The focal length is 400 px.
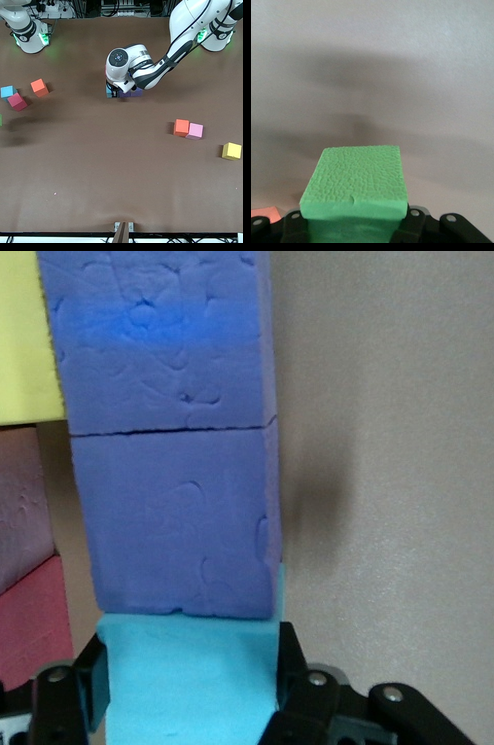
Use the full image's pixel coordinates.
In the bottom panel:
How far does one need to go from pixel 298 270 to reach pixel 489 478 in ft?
0.350

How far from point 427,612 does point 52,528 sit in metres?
0.174

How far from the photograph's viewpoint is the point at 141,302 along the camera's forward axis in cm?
10.3

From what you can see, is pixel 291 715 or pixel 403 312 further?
pixel 403 312

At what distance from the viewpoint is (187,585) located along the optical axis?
123 millimetres

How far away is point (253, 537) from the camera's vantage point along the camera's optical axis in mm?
116

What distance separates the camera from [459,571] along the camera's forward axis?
0.168 m

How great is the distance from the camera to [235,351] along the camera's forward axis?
0.342ft

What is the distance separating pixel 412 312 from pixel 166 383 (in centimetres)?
9.8

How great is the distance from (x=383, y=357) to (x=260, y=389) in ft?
0.231

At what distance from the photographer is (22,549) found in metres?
0.162

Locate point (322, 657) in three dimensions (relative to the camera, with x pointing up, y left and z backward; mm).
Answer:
(-74, -35, -185)

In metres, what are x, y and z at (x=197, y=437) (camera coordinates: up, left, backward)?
(0.017, 0.014, -0.111)

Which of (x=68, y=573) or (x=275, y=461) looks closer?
(x=275, y=461)

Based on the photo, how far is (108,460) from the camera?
115 mm

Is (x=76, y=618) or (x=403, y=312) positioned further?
(x=76, y=618)

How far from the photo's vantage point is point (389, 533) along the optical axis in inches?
6.59
